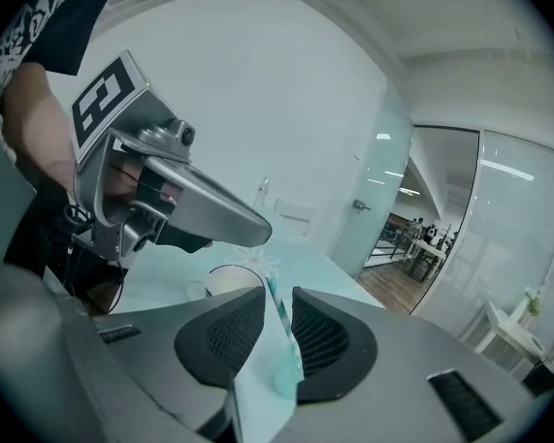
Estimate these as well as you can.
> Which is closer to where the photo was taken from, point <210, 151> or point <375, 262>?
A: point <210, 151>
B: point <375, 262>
A
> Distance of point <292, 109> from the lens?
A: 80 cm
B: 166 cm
A
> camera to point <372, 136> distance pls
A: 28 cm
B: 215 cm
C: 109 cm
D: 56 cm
C
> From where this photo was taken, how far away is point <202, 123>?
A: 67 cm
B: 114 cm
A
